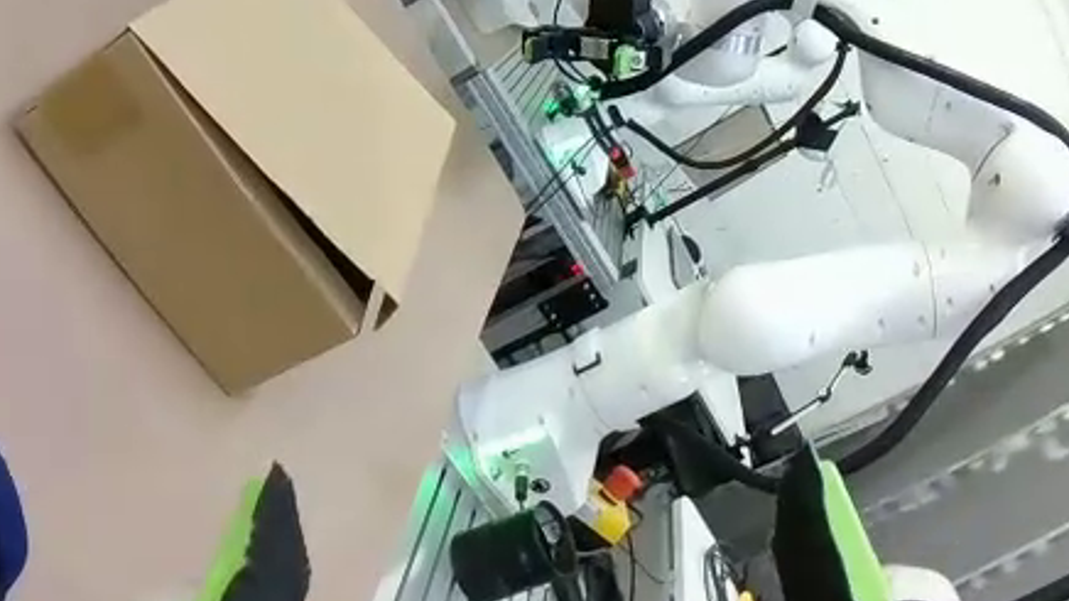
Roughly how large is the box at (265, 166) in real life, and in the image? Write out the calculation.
True size ≈ 18.1 cm
Endpoints: (146, 16), (383, 313)
Apparent size = √((383 - 146)² + (313 - 16)²) = 380 px
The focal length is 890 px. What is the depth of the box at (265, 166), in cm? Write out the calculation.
Depth = focal length · true size / apparent size = 890 · 18.1 / 380 = 42.4 cm
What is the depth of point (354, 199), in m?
0.45
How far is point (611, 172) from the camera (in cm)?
230.5
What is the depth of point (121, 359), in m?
0.39
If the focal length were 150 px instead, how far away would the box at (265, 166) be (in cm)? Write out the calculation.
Depth = focal length · true size / apparent size = 150 · 18.1 / 380 = 7.1 cm
